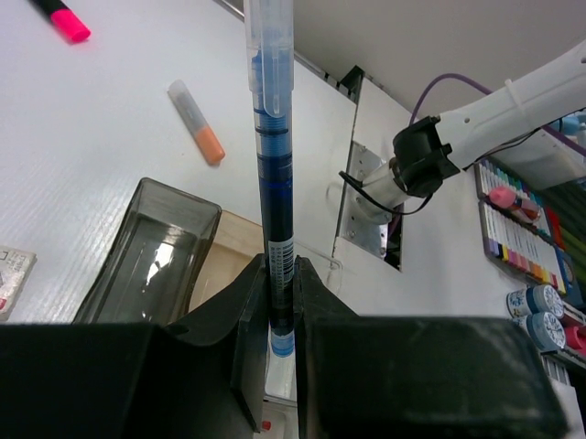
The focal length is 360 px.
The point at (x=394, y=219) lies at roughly 613 millimetres from the camera.
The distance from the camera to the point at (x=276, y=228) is 104 millimetres.
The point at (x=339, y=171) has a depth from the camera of 588 millimetres.
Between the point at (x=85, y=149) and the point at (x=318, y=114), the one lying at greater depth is the point at (x=318, y=114).
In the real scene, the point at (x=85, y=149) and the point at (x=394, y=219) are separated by 462 millimetres, point to point.
